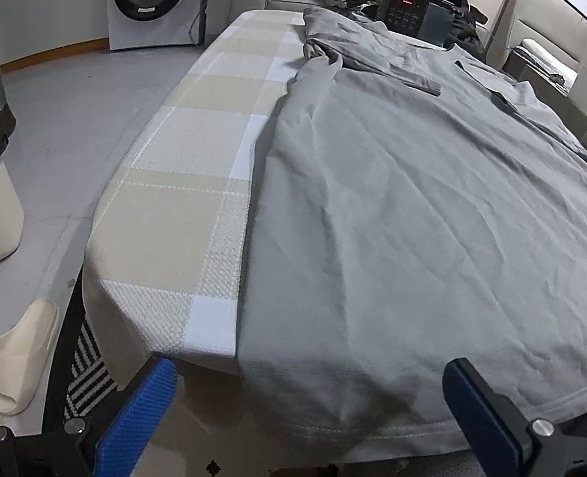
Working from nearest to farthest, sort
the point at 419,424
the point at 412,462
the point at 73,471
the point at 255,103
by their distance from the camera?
the point at 73,471
the point at 419,424
the point at 412,462
the point at 255,103

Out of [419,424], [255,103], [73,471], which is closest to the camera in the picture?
[73,471]

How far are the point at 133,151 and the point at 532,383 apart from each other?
295 millimetres

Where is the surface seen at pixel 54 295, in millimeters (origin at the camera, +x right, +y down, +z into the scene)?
(-599, 123, 620)

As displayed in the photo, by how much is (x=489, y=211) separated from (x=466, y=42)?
5.308 ft

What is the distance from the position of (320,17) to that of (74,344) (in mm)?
803

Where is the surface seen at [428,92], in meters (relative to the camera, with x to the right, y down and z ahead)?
(0.168, -0.191, 0.352)

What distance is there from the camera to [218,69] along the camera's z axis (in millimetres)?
305

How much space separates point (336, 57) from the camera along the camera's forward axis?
0.306 m

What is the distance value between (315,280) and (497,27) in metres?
3.334

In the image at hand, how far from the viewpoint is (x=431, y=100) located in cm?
31.1

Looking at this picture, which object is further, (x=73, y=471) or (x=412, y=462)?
(x=412, y=462)

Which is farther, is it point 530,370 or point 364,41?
point 364,41

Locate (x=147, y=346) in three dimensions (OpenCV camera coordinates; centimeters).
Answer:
(-6.4, 4.5, 12.2)

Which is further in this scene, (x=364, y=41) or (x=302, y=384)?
(x=364, y=41)

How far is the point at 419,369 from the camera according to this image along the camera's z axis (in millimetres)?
130

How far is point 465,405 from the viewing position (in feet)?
0.256

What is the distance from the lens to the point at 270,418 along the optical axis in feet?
0.424

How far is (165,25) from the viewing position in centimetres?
162.2

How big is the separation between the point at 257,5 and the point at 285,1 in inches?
6.19

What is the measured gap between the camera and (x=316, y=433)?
0.125 meters

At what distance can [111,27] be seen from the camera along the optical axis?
1.531m

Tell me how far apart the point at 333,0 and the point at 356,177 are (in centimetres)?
179.4
